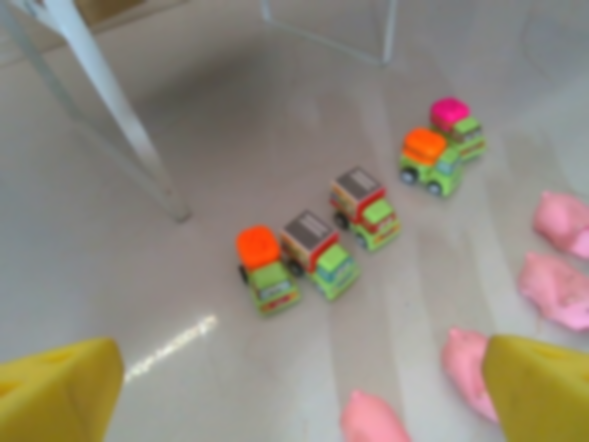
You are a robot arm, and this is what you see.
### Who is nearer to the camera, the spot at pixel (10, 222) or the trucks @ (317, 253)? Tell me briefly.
The trucks @ (317, 253).

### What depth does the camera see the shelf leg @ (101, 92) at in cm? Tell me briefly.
About 20.4 cm from the camera.

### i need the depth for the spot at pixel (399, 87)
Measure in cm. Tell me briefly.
I'd estimate 37.7 cm.

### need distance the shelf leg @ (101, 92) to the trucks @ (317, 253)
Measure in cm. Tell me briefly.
I'd say 15.7 cm.

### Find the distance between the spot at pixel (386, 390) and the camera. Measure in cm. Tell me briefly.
It's about 20.4 cm away.

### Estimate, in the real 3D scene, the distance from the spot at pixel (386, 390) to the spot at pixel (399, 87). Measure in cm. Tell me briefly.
Looks like 29.9 cm.

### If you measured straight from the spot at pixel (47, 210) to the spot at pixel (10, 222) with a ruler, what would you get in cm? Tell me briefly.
I'd say 3.1 cm.

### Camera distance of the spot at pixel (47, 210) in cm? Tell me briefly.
It's about 31.7 cm away.

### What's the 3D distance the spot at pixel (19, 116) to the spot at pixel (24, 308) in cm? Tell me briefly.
~26.9 cm

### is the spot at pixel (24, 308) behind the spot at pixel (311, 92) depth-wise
No

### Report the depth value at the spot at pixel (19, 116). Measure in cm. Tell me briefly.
Estimated at 41.3 cm.

